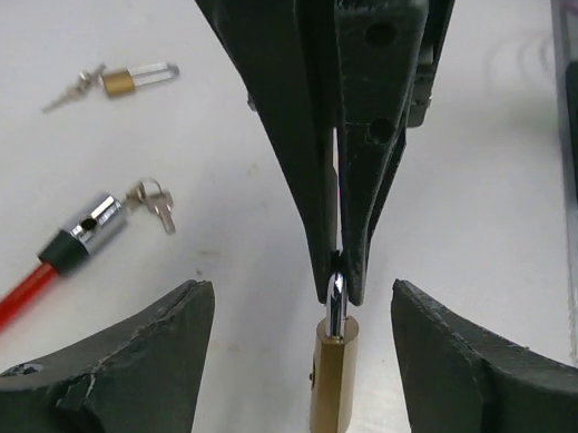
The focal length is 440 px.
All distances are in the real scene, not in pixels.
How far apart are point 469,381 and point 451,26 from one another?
515mm

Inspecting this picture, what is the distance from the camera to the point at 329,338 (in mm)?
164

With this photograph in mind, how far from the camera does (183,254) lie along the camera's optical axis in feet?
0.982

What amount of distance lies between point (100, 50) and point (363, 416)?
45.8 centimetres

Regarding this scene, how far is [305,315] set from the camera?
265mm

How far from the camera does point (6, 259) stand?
0.301 m

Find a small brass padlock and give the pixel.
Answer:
(333, 381)

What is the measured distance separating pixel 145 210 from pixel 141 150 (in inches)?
2.78

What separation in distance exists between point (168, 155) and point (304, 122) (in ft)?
0.836

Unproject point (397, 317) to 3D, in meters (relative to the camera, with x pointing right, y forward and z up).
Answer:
(0.033, 0.131, -0.031)

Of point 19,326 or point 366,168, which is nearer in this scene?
point 366,168

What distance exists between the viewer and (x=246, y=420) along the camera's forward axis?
0.226 metres

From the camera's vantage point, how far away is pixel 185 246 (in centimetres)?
30.4

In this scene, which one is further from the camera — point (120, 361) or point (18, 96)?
point (18, 96)

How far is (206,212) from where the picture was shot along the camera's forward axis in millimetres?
324

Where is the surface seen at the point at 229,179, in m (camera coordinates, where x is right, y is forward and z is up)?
(-0.046, 0.346, 0.028)

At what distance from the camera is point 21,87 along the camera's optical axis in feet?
1.452
